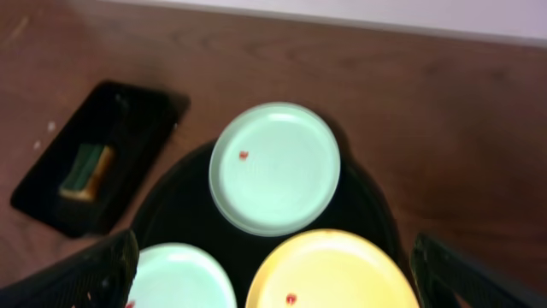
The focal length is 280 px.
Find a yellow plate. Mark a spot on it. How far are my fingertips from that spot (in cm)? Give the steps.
Where the fingertips would meet: at (270, 254), depth ≈ 9.5 cm
Yellow plate: at (327, 269), depth ≈ 33.2 cm
Forward = object depth - fingertip depth = 33.2 - 9.5 = 23.7 cm
Right of the fingertips ≈ 6.8 cm
Down from the fingertips ≈ 10.6 cm
Straight-line distance = sqrt(forward^2 + right^2 + down^2) = sqrt(23.7^2 + 6.8^2 + 10.6^2) = 26.8 cm
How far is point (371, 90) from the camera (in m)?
0.444
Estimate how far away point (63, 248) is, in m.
0.433
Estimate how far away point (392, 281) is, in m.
0.298
